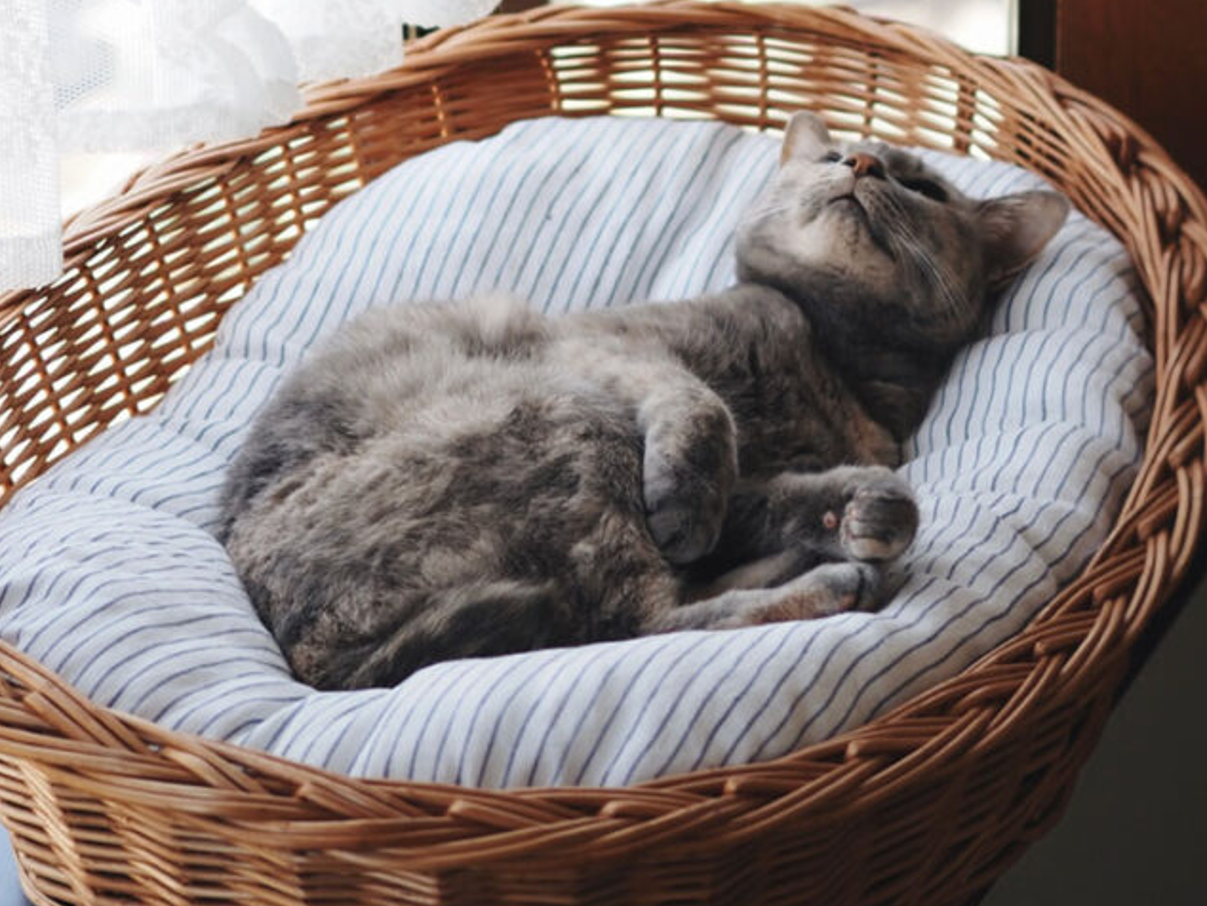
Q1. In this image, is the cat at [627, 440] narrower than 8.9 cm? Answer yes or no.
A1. no

